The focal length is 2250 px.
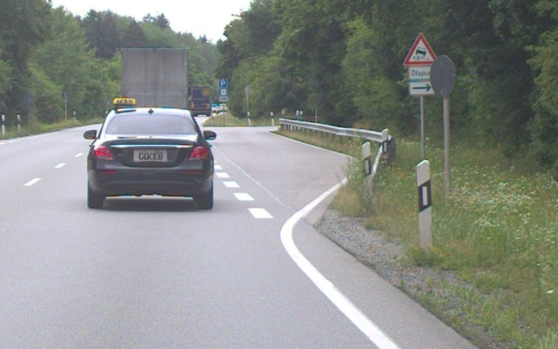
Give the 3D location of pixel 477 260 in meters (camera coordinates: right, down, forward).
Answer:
(1.89, 0.81, 21.67)

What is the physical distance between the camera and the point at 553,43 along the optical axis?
2040 inches

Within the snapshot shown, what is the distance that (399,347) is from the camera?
14173 millimetres

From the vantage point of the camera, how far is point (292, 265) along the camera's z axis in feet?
69.6

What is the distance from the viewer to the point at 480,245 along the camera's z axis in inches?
886

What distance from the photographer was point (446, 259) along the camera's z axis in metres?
21.7

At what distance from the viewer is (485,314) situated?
16.5 meters

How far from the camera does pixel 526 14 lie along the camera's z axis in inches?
1973

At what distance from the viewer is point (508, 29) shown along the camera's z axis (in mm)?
58101

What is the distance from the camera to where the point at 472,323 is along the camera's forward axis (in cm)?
1577
